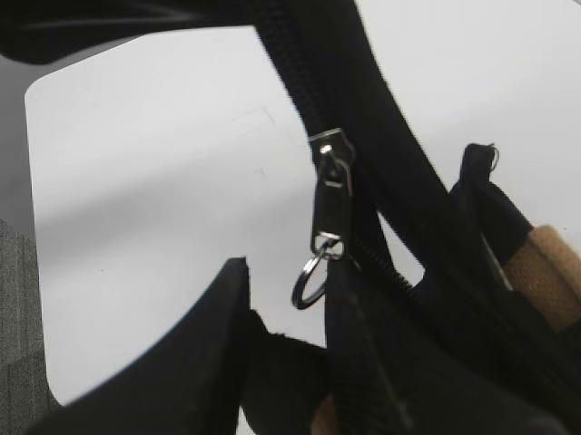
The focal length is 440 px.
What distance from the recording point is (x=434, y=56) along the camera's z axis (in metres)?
0.396

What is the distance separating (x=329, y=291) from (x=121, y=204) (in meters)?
0.319

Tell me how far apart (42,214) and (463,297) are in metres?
0.391

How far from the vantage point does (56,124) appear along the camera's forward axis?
0.456 m

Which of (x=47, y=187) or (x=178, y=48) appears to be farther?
(x=178, y=48)

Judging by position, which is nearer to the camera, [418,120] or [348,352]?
[348,352]

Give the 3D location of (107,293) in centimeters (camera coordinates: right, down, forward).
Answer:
(-14.1, 7.1, 34.2)

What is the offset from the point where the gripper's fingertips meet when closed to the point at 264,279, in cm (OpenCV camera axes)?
(-1.9, 3.1, 19.9)

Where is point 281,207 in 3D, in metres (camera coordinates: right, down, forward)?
(-0.008, 0.005, 0.347)

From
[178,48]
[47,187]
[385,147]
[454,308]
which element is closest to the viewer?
[385,147]

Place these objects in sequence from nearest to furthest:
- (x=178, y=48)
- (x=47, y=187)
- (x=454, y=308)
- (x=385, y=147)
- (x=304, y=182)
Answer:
(x=385, y=147), (x=454, y=308), (x=304, y=182), (x=47, y=187), (x=178, y=48)

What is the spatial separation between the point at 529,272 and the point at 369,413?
83 millimetres

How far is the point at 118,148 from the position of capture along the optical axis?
0.419 meters

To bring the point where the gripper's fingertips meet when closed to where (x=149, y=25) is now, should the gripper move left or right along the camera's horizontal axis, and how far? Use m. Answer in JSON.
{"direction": "left", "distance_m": 0.030}

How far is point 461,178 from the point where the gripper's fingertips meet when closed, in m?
0.066

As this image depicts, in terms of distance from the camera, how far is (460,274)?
10.6 cm

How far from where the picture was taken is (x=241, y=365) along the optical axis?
10.5 cm

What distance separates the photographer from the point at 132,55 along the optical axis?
0.487m

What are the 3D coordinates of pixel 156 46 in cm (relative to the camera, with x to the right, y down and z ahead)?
(-14.7, -16.8, 48.6)

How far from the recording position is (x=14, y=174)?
26.76 inches

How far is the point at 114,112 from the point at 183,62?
87 mm

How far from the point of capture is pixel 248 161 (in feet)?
1.240

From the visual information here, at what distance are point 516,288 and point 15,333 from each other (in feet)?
4.268

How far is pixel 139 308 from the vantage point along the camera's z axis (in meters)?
0.330

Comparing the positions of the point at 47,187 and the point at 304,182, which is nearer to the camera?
the point at 304,182

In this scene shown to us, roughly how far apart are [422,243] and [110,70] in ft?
1.536

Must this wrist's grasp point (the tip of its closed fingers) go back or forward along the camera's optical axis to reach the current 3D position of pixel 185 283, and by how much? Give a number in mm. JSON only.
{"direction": "forward", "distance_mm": 211}
